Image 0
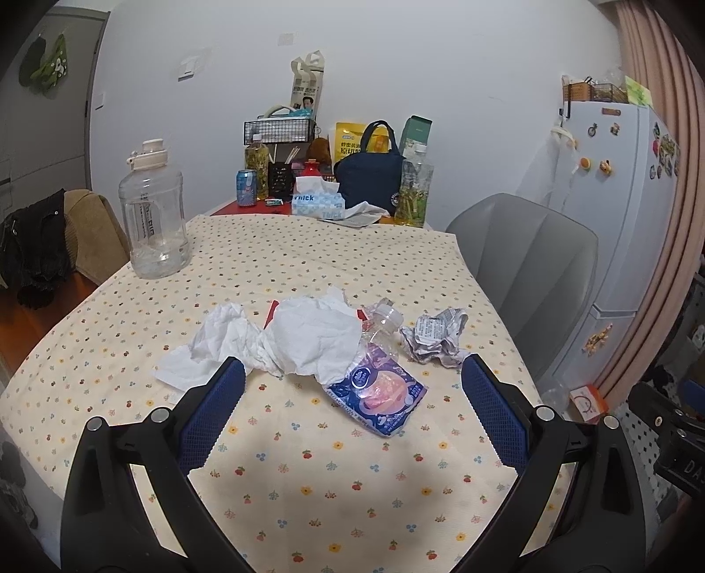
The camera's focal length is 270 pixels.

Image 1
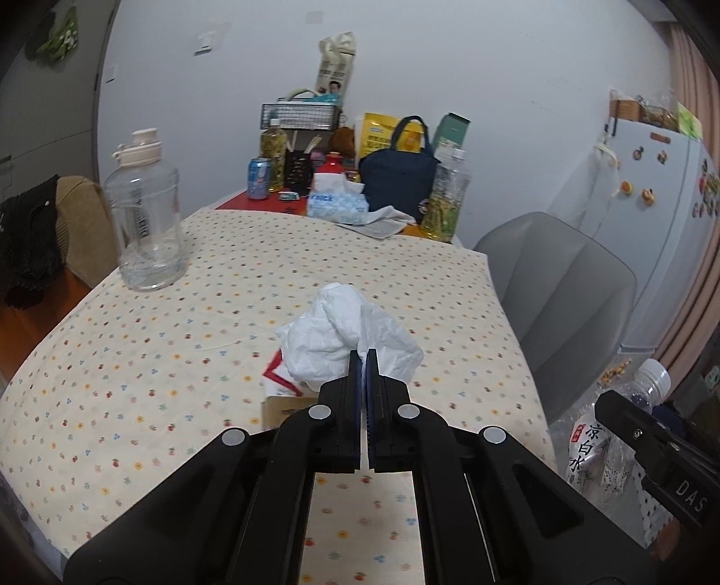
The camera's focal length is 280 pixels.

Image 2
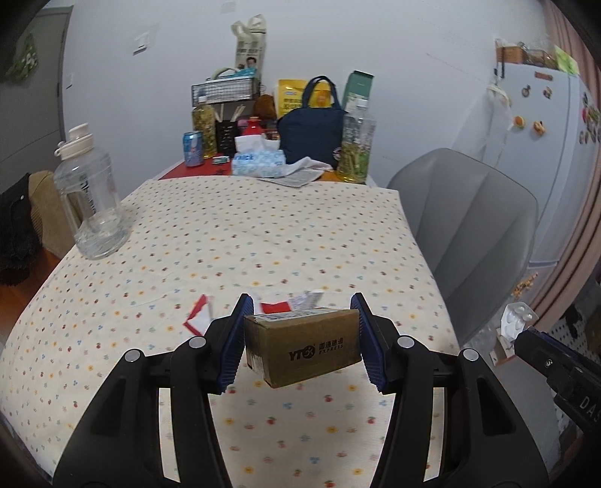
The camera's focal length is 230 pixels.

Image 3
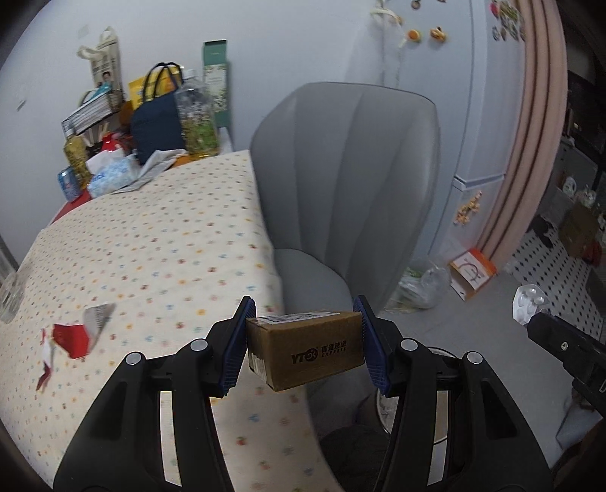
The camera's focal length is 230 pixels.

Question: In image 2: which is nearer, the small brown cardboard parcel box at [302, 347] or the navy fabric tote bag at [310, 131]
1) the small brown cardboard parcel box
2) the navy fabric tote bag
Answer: 1

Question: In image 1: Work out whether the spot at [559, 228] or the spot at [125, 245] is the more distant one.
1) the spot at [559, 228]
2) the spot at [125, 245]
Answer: 1

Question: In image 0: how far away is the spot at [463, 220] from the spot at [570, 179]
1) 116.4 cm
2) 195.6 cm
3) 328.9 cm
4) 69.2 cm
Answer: 4

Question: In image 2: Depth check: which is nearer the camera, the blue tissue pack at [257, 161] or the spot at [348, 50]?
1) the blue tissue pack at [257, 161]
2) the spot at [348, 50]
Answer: 1

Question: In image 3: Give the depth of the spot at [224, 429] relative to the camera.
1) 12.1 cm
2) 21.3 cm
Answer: 1

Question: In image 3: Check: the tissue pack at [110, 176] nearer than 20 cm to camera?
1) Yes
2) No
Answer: 2

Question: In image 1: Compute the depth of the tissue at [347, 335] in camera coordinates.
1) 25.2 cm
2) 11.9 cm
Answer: 2

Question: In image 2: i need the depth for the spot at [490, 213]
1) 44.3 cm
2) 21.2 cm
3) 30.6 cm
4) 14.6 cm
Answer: 1

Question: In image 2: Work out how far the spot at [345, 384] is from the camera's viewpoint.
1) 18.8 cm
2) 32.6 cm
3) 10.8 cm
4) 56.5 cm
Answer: 1

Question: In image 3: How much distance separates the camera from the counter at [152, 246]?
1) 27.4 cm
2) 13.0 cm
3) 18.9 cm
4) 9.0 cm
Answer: 1

